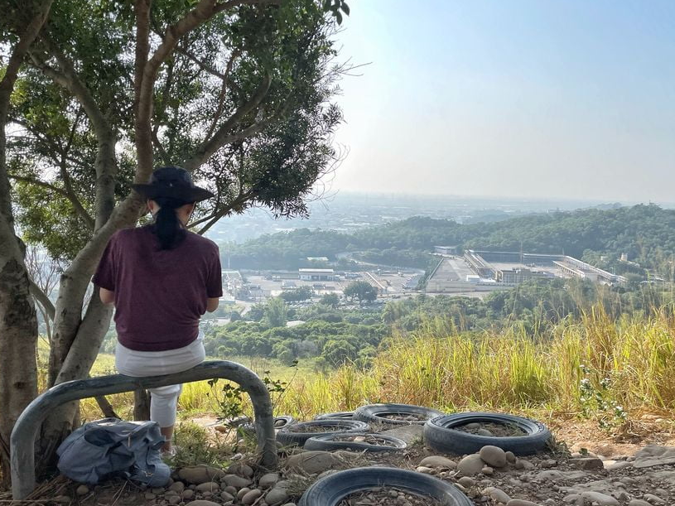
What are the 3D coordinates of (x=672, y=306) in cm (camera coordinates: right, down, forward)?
(351, 55, 627)

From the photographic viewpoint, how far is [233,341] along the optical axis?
1779cm

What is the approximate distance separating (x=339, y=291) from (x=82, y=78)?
23.4 metres

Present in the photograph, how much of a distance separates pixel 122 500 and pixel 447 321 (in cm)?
626

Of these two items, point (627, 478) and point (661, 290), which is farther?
point (661, 290)

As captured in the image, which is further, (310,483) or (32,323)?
(32,323)

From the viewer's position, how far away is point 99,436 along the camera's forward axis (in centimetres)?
325

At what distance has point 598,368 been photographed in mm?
6295

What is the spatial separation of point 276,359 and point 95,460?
11269 millimetres

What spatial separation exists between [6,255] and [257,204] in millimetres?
3722

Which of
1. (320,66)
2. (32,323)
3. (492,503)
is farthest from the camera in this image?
(320,66)

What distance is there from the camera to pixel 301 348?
16561 millimetres

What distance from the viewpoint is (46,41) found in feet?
14.8

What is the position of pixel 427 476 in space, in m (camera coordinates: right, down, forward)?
(0.45, 1.12, 3.01)

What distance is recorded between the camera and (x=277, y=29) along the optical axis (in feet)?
13.0

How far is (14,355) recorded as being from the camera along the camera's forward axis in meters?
3.60

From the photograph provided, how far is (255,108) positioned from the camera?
6126 mm

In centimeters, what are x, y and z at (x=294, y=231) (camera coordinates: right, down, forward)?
(-232, -115, 3324)

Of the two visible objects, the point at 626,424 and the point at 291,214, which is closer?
the point at 626,424

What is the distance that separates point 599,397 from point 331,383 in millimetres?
3950

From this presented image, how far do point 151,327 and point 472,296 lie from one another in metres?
14.2

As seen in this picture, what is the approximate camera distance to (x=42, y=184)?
6.35 meters

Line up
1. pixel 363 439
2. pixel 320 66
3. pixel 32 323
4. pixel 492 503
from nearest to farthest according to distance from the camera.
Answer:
pixel 492 503 → pixel 32 323 → pixel 363 439 → pixel 320 66
